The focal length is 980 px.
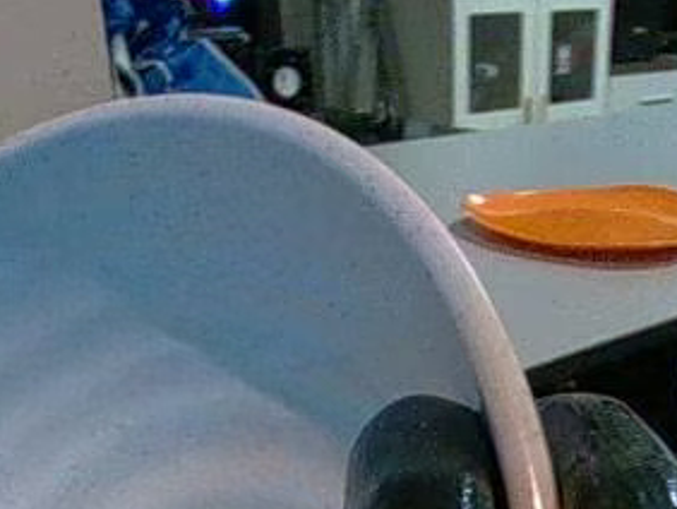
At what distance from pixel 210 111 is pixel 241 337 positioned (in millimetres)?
38

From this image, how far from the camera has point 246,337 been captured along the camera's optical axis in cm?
14.5

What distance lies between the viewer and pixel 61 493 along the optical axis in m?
0.16

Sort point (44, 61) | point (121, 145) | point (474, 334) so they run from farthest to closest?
point (44, 61)
point (121, 145)
point (474, 334)

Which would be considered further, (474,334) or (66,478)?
(66,478)

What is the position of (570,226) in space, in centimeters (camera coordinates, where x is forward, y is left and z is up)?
(85.5, -20.6, 2.5)

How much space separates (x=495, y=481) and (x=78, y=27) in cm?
50.3

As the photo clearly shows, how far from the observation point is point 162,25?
1189 millimetres

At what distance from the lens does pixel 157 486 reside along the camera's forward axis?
0.15m

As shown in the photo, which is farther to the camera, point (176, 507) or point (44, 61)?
point (44, 61)

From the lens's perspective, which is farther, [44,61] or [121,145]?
[44,61]

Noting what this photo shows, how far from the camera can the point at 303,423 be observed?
0.461 feet

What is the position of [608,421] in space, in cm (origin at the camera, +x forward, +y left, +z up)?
(8.0, -2.3, -1.4)

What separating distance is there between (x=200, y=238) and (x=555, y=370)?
1.628 feet

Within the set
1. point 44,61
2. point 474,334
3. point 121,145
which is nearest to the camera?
point 474,334

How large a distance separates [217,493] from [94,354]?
30mm

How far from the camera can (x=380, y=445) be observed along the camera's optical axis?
0.08 m

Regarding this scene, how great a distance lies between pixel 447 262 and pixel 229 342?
0.206 feet

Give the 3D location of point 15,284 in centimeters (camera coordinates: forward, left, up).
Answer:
(15.7, 5.0, -0.5)

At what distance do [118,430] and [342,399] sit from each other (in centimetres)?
4.5

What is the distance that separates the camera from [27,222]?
0.494 ft

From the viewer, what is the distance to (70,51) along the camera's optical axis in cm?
54.0

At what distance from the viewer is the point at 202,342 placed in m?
0.15
